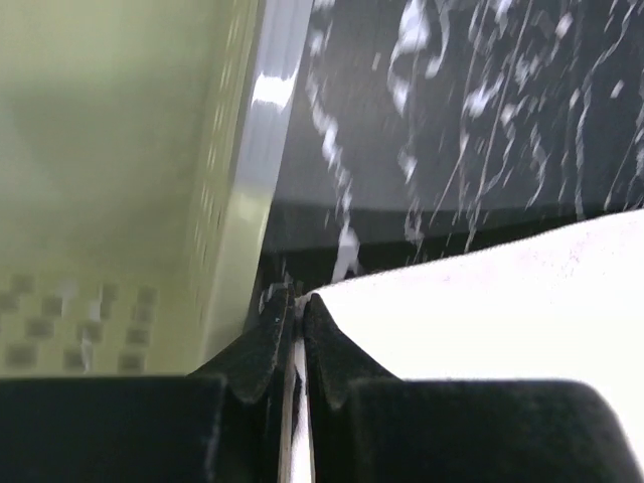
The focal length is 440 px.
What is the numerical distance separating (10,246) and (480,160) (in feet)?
0.711

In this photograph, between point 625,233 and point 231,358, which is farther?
point 625,233

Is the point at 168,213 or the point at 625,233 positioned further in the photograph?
the point at 625,233

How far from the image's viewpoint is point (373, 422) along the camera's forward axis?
3.2 cm

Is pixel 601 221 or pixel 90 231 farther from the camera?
pixel 601 221

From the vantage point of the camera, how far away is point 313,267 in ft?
0.694

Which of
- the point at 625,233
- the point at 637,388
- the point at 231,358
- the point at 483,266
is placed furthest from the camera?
the point at 637,388

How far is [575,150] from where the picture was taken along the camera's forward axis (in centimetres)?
23.5

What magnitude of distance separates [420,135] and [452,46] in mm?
42

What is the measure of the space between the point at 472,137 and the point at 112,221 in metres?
0.172

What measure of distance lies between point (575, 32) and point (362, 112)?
0.116 metres

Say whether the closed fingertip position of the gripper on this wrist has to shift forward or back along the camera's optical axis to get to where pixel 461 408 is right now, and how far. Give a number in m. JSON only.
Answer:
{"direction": "back", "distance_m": 0.116}

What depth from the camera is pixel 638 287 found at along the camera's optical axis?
0.261 meters

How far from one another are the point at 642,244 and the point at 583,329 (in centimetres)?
6.1

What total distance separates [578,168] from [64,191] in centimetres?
25.3

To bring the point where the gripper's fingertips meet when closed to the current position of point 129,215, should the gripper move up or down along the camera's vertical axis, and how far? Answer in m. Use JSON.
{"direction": "up", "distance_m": 0.031}

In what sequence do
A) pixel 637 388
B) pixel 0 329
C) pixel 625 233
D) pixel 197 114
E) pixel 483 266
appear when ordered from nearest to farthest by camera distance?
pixel 0 329
pixel 197 114
pixel 483 266
pixel 625 233
pixel 637 388

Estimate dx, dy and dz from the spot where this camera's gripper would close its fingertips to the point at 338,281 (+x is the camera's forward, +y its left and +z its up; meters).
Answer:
(0.069, -0.016, 0.000)

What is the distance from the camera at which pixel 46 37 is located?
0.513 feet

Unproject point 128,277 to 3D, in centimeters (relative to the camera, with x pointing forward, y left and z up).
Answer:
(18.5, 8.4, -1.6)

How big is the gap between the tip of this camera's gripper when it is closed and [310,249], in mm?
62

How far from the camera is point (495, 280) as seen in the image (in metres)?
0.237

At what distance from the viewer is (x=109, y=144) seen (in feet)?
0.564

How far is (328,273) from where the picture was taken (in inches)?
8.45

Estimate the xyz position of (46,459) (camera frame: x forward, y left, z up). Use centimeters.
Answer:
(2.9, 1.9, -1.5)

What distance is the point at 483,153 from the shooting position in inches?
8.69

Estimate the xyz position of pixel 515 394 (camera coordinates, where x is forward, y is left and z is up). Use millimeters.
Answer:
(33, -15, -12)
